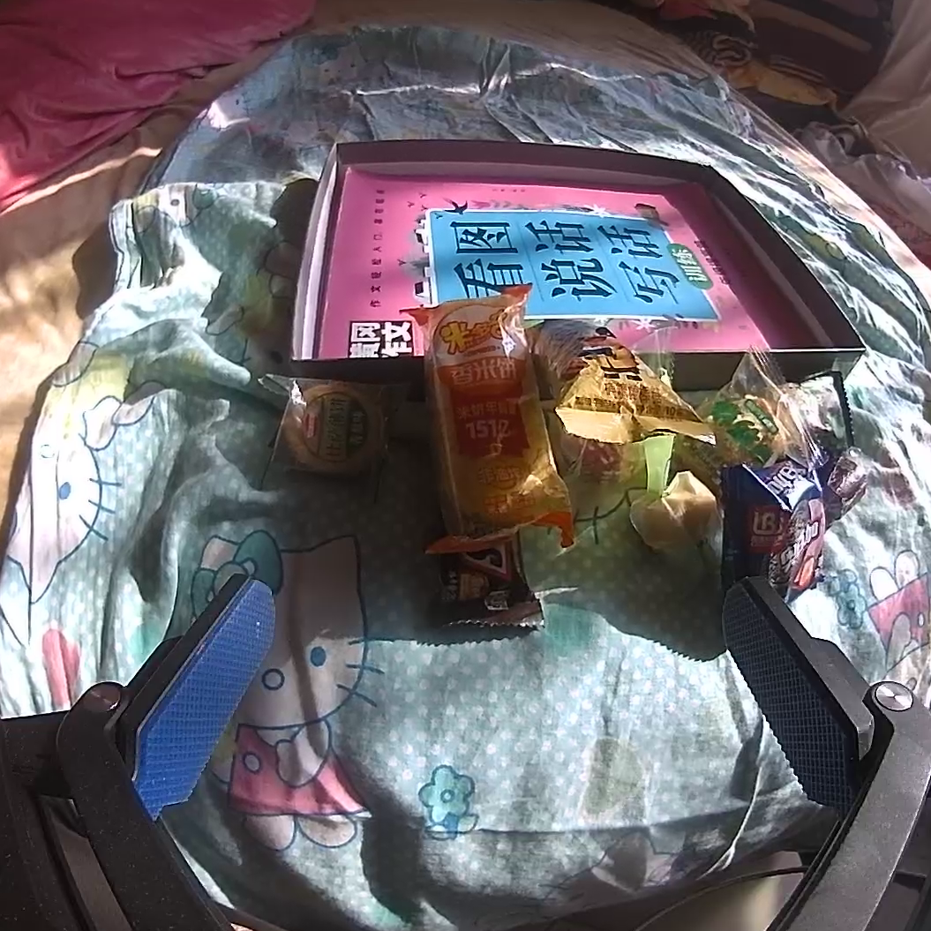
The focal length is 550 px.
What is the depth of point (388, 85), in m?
0.504
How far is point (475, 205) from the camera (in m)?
0.350
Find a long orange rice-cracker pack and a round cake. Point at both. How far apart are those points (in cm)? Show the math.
Long orange rice-cracker pack: pixel (490, 421), depth: about 17.8 cm
Round cake: pixel (331, 425), depth: about 19.3 cm
Gap in the image plane: about 5.9 cm
Depth gap = 19.3 - 17.8 = 1.5 cm
Straight-line distance = sqrt(gap in the image plane^2 + depth gap^2) = sqrt(5.9^2 + 1.5^2) = 6.1 cm
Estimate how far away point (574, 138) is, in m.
0.475
